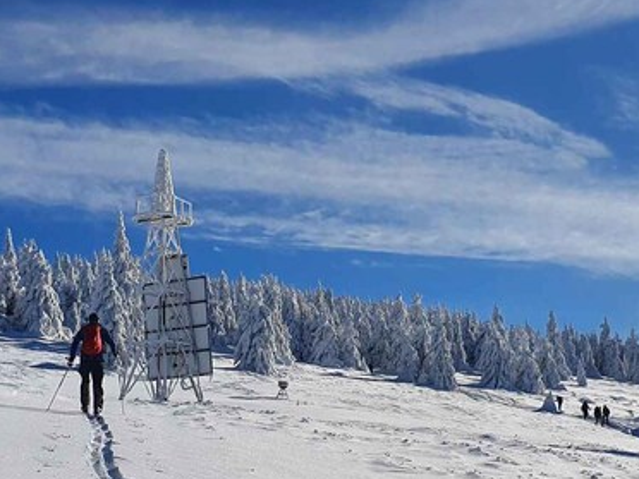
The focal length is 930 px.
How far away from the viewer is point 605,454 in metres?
31.2

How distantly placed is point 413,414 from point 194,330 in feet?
67.8

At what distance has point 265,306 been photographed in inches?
2997

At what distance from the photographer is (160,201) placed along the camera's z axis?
88.5 ft

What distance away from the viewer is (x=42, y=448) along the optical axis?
47.7 ft

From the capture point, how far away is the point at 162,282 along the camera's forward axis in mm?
26685

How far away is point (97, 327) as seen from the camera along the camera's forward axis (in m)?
21.3

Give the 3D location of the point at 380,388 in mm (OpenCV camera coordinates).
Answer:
(4414, 10808, 66331)

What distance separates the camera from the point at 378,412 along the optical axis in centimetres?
4133

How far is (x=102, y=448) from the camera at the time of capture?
1515cm

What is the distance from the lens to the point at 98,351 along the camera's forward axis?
2098cm

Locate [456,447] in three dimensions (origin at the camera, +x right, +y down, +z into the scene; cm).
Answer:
(358, 547, 2394)

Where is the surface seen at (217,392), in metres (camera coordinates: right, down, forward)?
(-3.82, 5.82, 35.31)

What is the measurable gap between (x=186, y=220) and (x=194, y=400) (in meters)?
5.26
